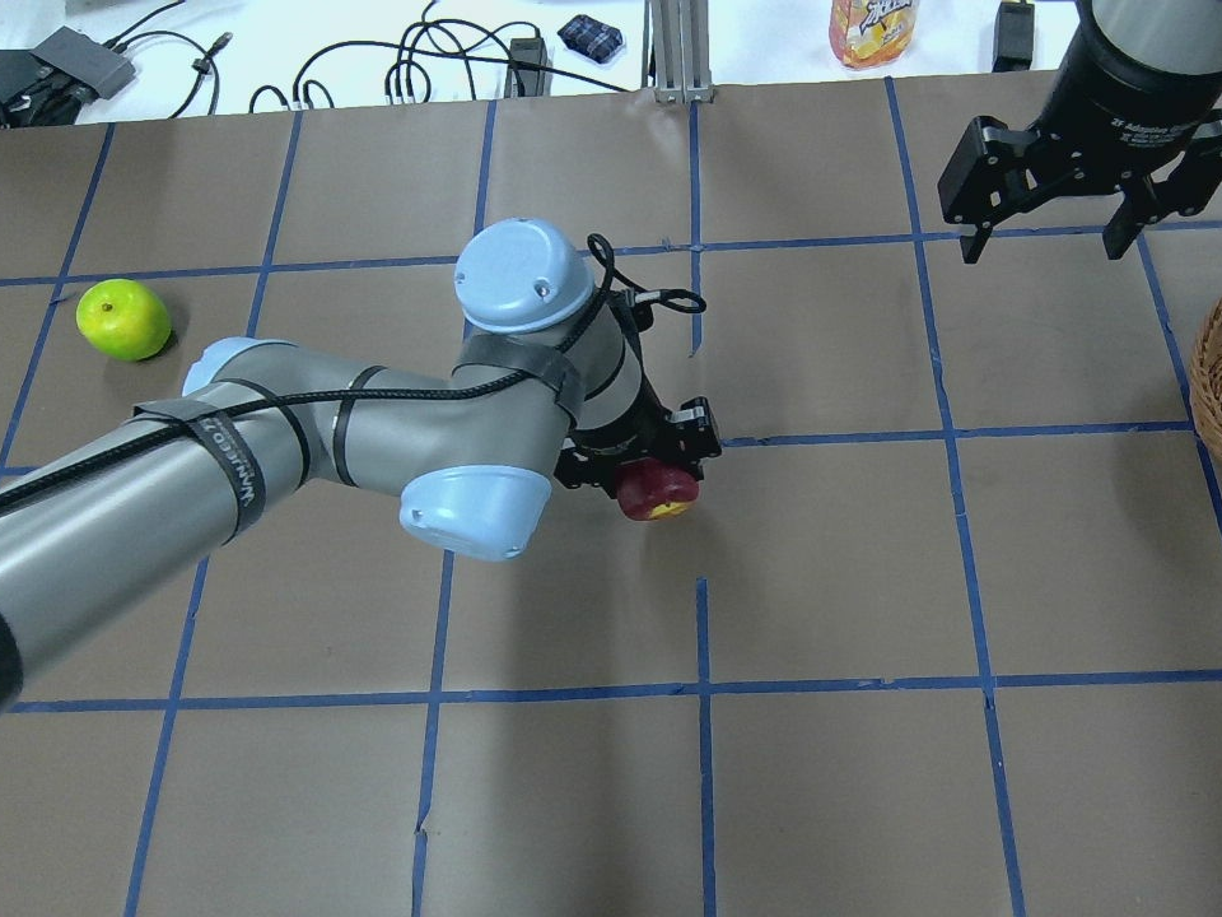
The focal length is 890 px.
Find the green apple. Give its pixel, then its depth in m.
(121, 319), 0.906 m
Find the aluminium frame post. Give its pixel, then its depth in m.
(676, 45), 0.992 m
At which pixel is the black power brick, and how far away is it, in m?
(530, 70), 1.178 m
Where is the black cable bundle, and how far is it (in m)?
(465, 51), 1.214 m
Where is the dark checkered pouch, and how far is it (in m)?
(591, 37), 1.206 m
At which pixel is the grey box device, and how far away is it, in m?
(52, 83), 1.229 m
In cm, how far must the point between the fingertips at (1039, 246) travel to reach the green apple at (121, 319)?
86.7
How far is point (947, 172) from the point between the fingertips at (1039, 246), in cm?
10.3
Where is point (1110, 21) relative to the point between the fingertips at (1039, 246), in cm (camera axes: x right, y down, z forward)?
-3.7, -6.0, -17.0
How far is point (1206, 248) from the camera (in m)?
0.95
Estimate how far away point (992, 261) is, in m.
0.95
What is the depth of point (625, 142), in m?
1.05
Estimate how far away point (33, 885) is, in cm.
74.7
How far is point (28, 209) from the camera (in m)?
1.06
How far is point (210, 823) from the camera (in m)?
0.77
